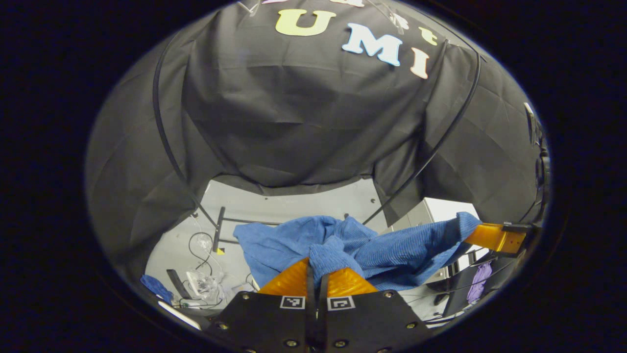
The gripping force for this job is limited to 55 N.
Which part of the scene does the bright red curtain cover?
The curtain is black rather than red, and it covers the background behind the work surface.
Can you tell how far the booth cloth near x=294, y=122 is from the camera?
0.773 metres.
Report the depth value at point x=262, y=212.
0.985 metres.
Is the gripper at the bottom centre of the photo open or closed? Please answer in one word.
Closed
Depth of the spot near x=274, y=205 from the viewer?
1.034 metres.
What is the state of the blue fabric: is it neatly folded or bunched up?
The blue fabric is bunched up and partly stretched out to one side.
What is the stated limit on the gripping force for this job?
55 N
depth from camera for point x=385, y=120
0.807 metres.
